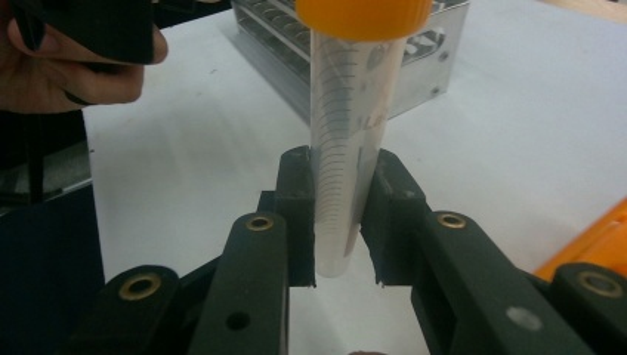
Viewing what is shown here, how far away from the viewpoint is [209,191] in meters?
0.23

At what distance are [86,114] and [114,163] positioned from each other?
3.61 inches

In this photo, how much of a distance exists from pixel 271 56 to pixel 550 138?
262 mm

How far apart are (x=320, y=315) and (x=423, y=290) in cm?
9.8

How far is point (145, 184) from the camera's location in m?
0.24

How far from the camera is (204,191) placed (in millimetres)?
226

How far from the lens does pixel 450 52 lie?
24.3 cm

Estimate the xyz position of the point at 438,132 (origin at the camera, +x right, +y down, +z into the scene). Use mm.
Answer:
(94, -34, 242)

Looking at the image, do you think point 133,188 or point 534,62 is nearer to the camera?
point 133,188

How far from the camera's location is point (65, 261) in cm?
25.1

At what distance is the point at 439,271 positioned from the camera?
0.07m

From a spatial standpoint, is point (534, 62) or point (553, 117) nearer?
point (553, 117)

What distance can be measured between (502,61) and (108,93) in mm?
316

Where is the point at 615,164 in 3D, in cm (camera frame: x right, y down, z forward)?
(19.5, -0.8, 20.6)

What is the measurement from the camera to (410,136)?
9.50 inches

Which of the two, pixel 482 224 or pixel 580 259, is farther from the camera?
pixel 482 224

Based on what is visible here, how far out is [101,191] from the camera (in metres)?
0.24

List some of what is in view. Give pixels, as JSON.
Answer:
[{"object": "orange-capped tube", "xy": [348, 141]}]
